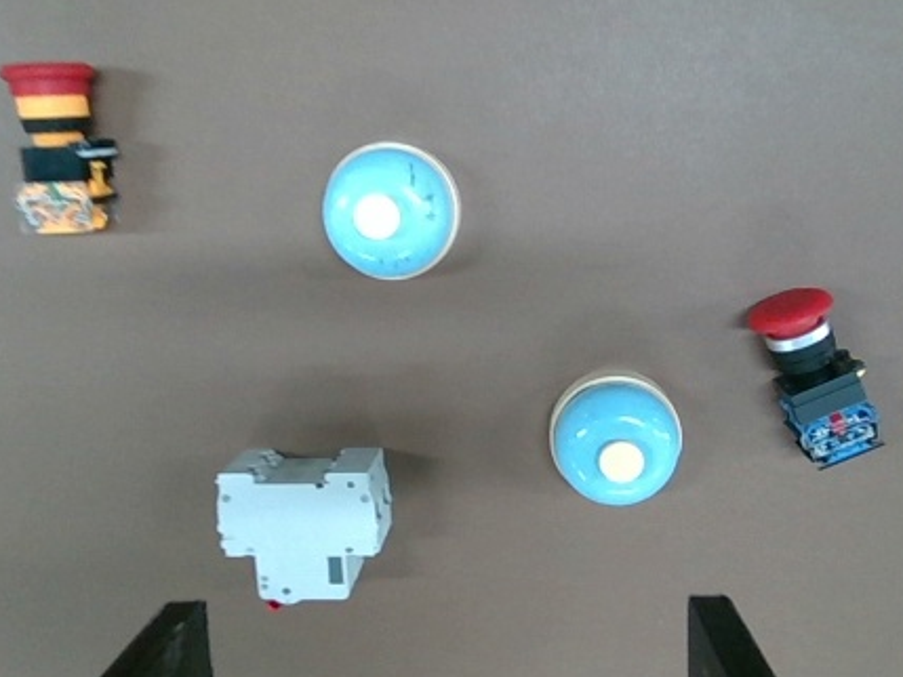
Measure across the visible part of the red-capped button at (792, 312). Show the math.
True size: about 3.6 cm
Edges: (755, 331), (828, 294)
Apparent size = sqrt((828 - 755)^2 + (331 - 294)^2) = 82 px
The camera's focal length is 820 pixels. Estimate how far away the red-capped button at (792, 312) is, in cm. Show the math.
Distance from the camera = focal length * true size / apparent size = 820 * 3.6 / 82 = 36.0 cm
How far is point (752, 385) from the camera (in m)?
0.398
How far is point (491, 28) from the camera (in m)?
0.373
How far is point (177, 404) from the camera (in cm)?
41.6
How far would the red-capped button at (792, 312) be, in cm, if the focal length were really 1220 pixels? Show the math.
Distance from the camera = focal length * true size / apparent size = 1220 * 3.6 / 82 = 53.6 cm
